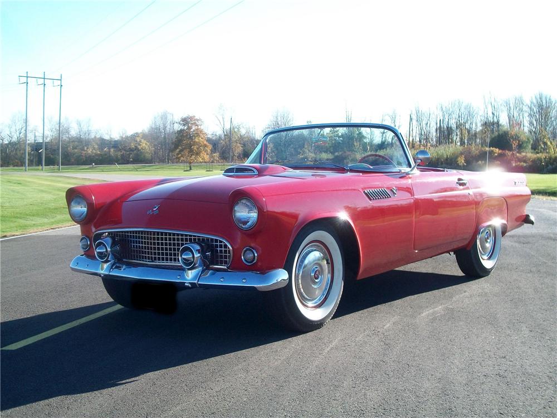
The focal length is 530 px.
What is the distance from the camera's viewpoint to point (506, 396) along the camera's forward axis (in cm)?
275

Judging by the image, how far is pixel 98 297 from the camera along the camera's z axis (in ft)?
16.0

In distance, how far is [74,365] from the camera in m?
3.19

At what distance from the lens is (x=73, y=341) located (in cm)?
363

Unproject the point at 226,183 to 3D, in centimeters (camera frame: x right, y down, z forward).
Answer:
(-38, -19, 387)

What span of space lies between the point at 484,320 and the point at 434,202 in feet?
3.77

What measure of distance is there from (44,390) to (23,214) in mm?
12723

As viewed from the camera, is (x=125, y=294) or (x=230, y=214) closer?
(x=230, y=214)

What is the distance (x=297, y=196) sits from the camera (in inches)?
140

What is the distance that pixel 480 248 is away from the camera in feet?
18.3

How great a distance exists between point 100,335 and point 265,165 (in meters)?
1.86

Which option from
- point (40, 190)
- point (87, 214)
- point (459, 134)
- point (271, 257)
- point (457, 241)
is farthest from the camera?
point (459, 134)

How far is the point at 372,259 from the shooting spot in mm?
4098

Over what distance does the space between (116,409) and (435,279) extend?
150 inches

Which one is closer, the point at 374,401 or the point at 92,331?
the point at 374,401

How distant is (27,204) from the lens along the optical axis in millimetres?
16625

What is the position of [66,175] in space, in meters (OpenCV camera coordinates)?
(-15.58, -2.44, 38.62)

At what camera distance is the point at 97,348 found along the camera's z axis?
3.48 metres

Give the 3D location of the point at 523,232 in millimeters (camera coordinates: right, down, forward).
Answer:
(4378, 413, 9398)

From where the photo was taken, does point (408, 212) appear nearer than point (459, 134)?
Yes

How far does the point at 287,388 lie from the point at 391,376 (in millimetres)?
624

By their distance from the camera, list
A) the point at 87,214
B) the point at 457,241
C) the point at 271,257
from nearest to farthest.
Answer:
the point at 271,257 < the point at 87,214 < the point at 457,241

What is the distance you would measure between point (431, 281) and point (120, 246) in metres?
3.18
